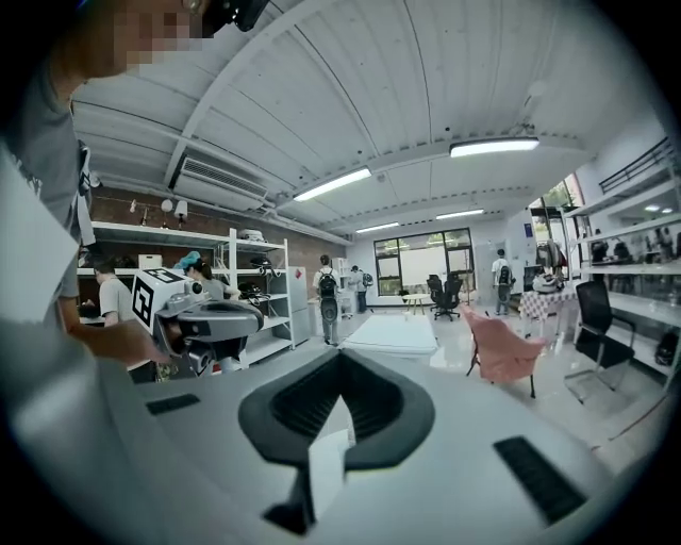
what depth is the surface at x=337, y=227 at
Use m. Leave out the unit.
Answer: 4.17
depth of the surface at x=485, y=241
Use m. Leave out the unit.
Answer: 3.84
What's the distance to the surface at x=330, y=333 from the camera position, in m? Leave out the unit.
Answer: 2.69
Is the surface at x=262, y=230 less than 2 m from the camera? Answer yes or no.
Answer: no
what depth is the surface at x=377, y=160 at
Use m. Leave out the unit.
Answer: 1.82
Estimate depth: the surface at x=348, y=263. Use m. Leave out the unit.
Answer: 5.61
